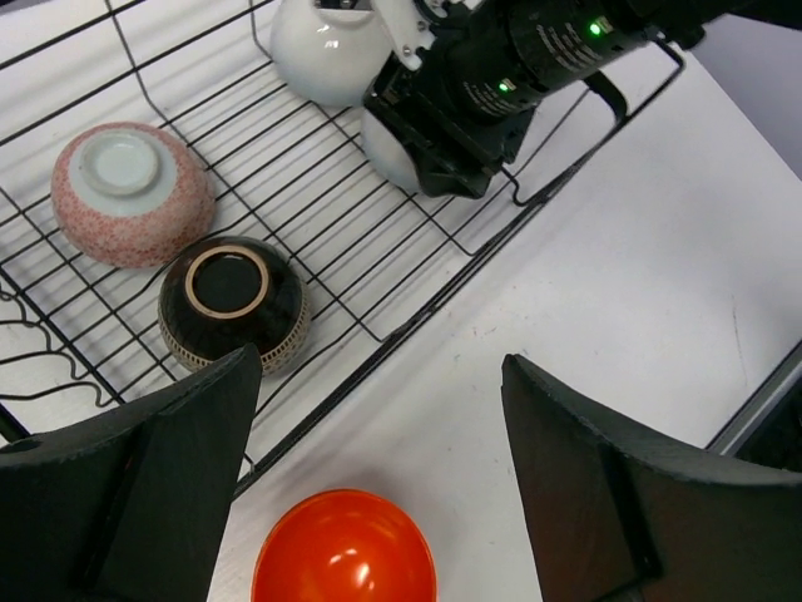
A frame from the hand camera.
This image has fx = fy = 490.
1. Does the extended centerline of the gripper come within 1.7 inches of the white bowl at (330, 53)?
No.
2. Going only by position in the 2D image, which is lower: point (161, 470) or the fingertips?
Point (161, 470).
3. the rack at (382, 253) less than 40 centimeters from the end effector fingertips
Yes.
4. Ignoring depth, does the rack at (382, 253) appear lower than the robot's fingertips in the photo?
No.
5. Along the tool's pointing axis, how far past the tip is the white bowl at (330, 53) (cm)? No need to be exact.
About 34 centimeters.
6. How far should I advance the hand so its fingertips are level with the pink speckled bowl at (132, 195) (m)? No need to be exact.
About 0.19 meters.
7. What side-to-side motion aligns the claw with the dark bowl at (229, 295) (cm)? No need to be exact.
11 centimeters to the left.
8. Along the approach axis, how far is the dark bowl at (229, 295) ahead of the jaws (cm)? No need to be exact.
About 13 centimeters.
